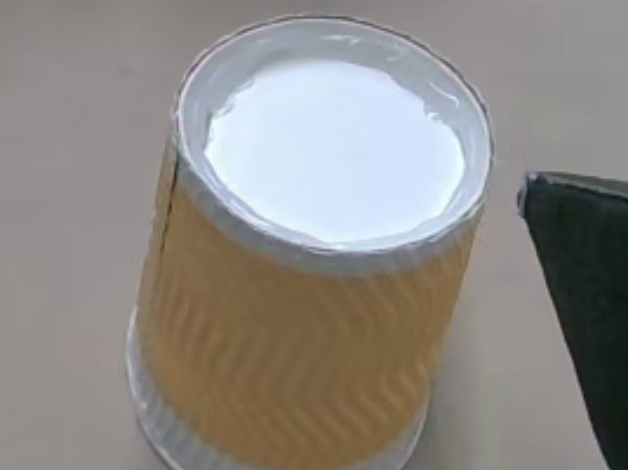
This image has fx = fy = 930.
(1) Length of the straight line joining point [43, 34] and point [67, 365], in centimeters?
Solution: roughly 10.9 centimeters
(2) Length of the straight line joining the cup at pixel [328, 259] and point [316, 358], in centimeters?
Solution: roughly 2.5 centimeters
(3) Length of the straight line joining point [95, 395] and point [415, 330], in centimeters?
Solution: roughly 7.8 centimeters
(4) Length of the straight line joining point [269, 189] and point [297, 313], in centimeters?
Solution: roughly 2.2 centimeters
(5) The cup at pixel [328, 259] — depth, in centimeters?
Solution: roughly 15.3 centimeters
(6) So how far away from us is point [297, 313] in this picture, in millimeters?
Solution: roughly 162 millimeters
